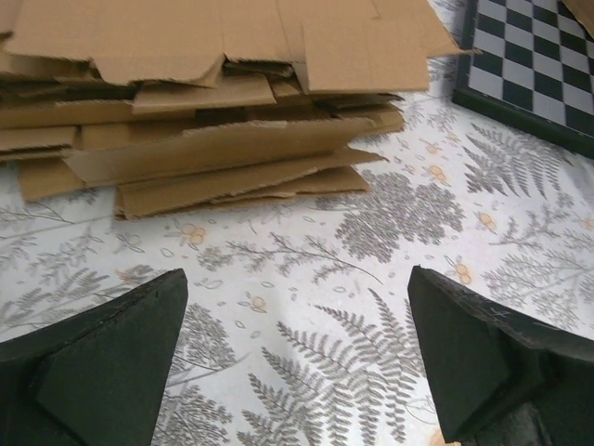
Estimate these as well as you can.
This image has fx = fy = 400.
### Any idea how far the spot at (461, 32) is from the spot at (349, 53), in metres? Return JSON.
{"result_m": 0.285}

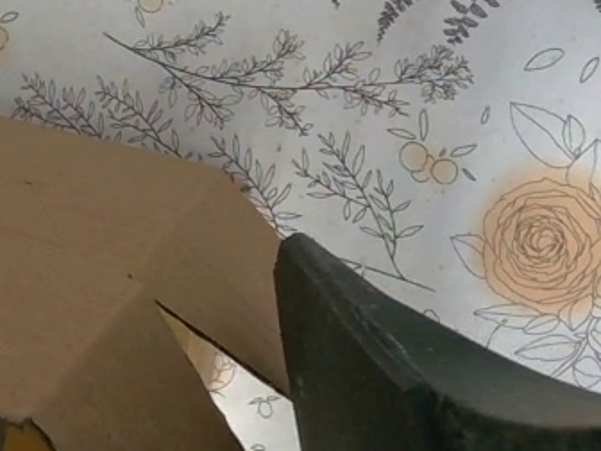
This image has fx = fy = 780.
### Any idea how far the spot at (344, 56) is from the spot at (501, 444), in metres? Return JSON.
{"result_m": 0.210}

